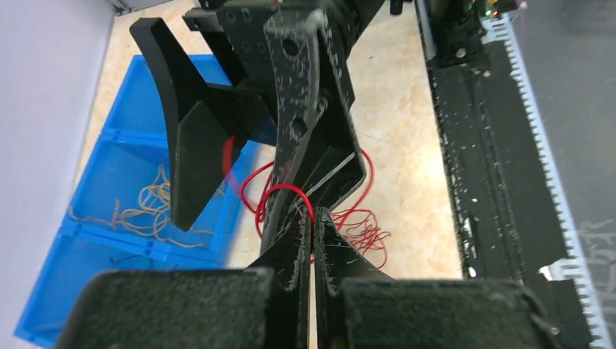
Hey, which is nearer the camera, point (180, 131) or point (553, 289)?
Point (180, 131)
What's the depth of point (495, 71) in this frame?
~47.0 cm
Depth reading at point (103, 191)?
~52.0 cm
